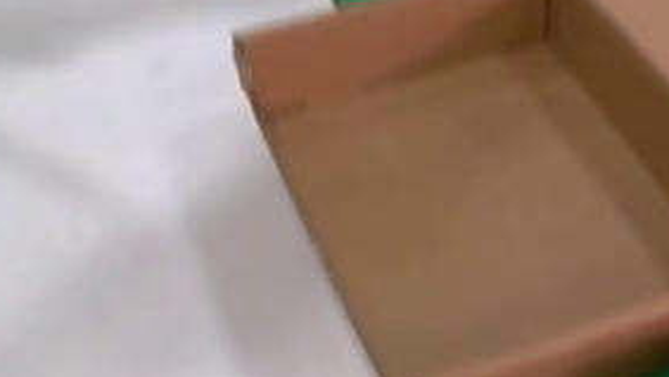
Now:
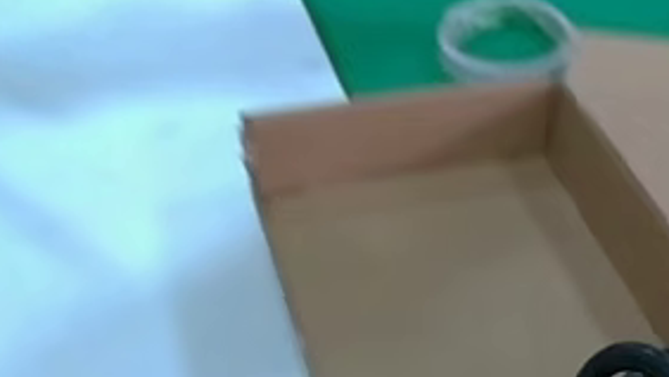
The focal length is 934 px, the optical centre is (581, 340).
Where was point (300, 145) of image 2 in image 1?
[296, 61]
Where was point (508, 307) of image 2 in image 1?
[525, 199]
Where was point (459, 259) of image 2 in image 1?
[470, 157]
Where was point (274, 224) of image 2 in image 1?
[280, 143]
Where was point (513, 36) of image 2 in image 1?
out of view
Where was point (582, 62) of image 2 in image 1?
out of view
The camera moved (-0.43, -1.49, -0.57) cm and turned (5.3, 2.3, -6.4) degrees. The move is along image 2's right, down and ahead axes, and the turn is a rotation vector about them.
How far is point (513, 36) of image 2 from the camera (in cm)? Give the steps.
Same point in image 1: out of view, so can't triangulate
Estimated depth ~ 65.1 cm
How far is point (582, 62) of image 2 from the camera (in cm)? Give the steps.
Same point in image 1: out of view, so can't triangulate
Estimated depth ~ 55.8 cm
